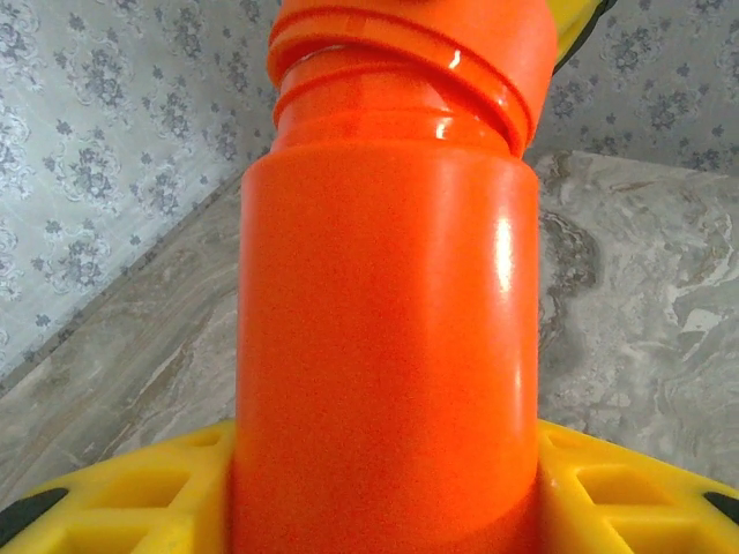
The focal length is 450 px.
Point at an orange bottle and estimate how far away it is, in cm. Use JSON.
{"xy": [386, 418], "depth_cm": 5.8}
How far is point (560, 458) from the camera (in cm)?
6.9
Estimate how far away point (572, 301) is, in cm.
39.0
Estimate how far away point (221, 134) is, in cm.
55.8
